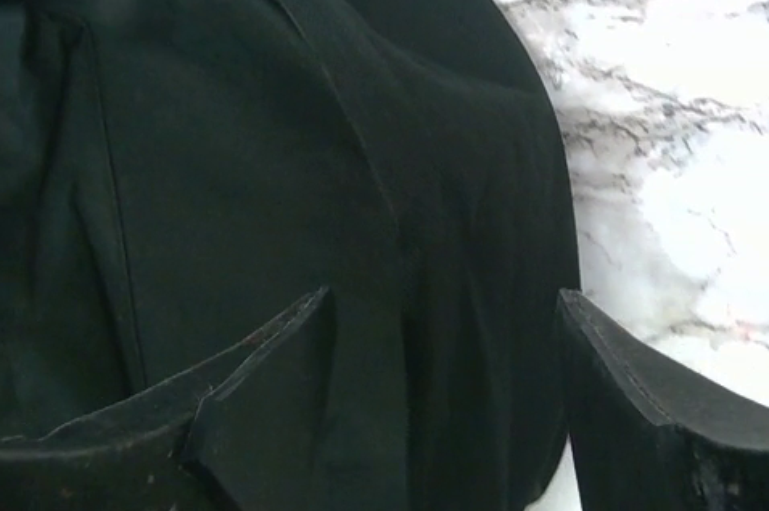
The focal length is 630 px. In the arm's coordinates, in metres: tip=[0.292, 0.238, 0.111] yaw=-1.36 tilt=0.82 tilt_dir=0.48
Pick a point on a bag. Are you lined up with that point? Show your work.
Bag: pixel (240, 102)
Where the gripper would land if lowered straight down: (491, 273)
Error right in the picture ≈ -0.107 m
Error up in the picture ≈ 0.059 m
Picture right, in the arm's axes = (cos(yaw), sin(yaw)) = (cos(-1.36), sin(-1.36)) = (0.209, -0.978)
Picture up, in the arm's axes = (-sin(yaw), cos(yaw)) = (0.978, 0.209)
Move = error right · picture right + error up · picture up = -0.107 · (0.209, -0.978) + 0.059 · (0.978, 0.209) = (0.035, 0.117) m
Goal = tip + move = (0.292, 0.238) + (0.035, 0.117) = (0.327, 0.355) m
Length of the move = √(0.035² + 0.117²) = 0.122 m
Lined up (within 0.02 m)? 0.122 ≥ 0.02, so no
